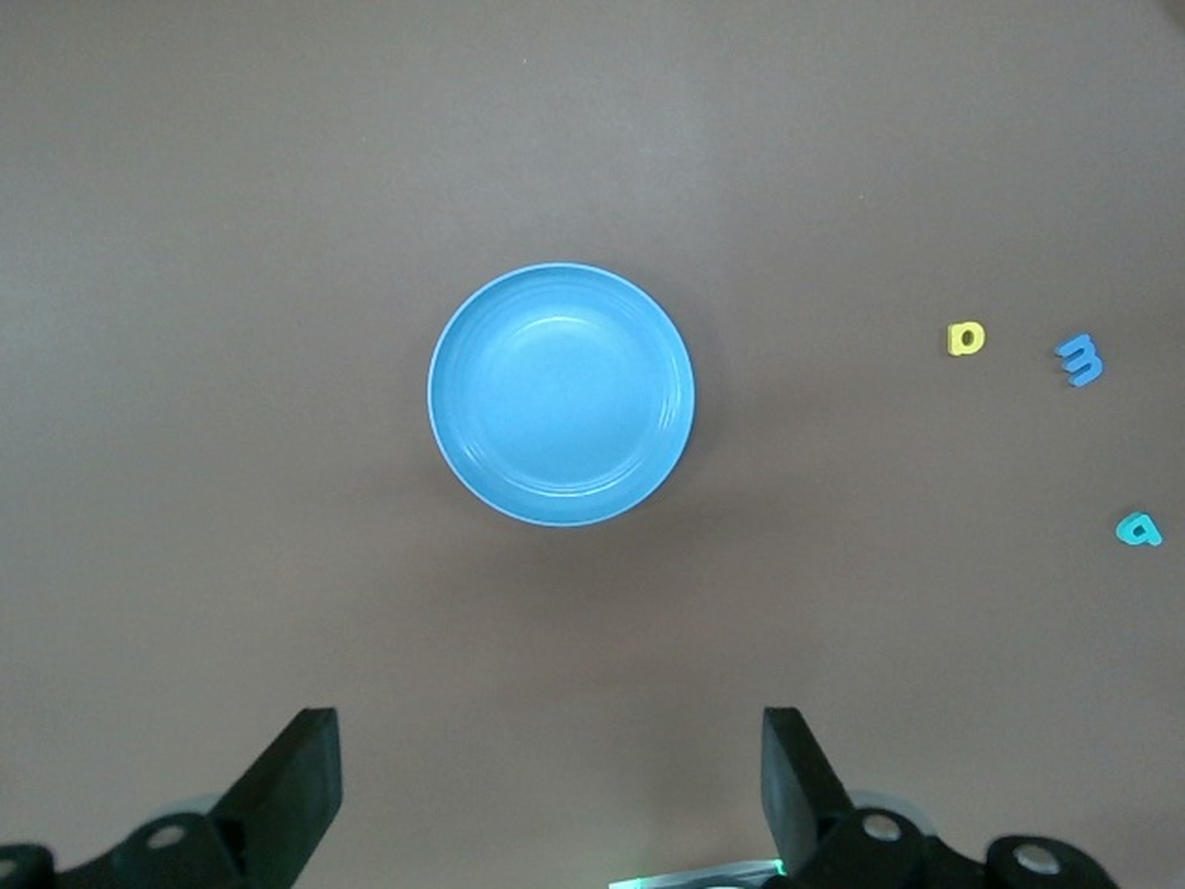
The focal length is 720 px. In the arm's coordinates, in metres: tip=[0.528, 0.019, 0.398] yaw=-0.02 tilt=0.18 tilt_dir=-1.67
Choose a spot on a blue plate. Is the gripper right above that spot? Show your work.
Blue plate: at (561, 388)
Going straight down, the gripper lands at: (592, 396)
Error right in the image ≈ -0.022 m
Error up in the image ≈ 0.007 m
Image right, in the arm's axes = (cos(yaw), sin(yaw)) = (cos(-0.02), sin(-0.02)) = (1.000, -0.020)
Image up, in the arm's axes = (-sin(yaw), cos(yaw)) = (0.020, 1.000)
Move = error right × image right + error up × image up = -0.022 × (1.000, -0.020) + 0.007 × (0.020, 1.000) = (-0.022, 0.007) m
Goal = tip + move = (0.528, 0.019) + (-0.022, 0.007) = (0.506, 0.026) m
Distance to move = √((-0.022)² + 0.007²) = 0.023 m
Lined up (within 0.02 m)? 0.023 ≥ 0.02, so no
